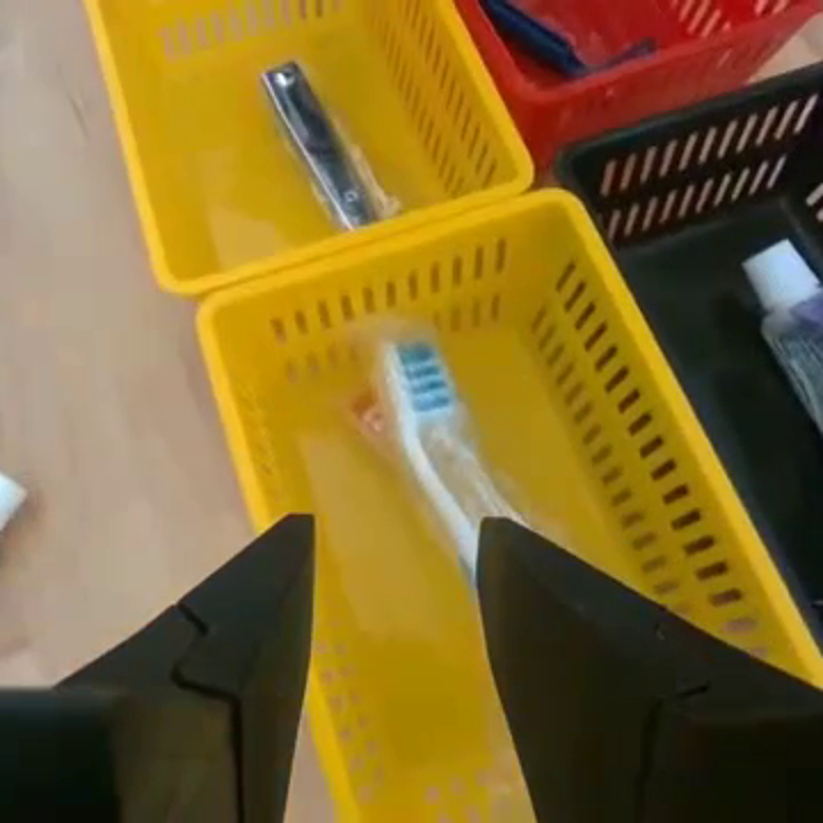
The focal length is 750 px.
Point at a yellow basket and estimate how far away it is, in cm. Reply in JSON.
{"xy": [234, 216], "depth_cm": 28.0}
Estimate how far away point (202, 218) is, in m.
0.278
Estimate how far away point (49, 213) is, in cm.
28.8
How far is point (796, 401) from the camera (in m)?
0.241
